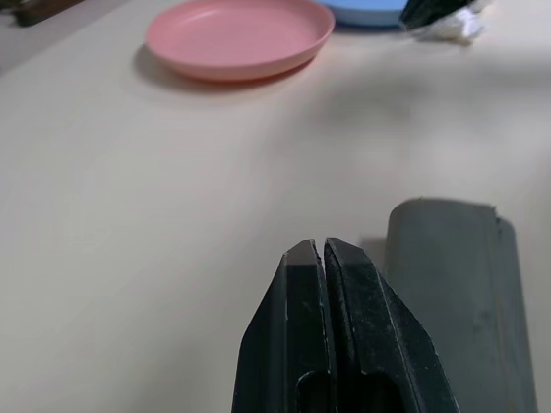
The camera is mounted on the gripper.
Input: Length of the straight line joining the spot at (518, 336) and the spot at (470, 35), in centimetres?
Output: 34.3
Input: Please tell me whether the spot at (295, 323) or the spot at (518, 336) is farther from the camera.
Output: spot at (518, 336)
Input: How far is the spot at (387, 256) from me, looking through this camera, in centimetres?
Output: 18.1
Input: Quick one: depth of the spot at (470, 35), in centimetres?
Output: 38.7
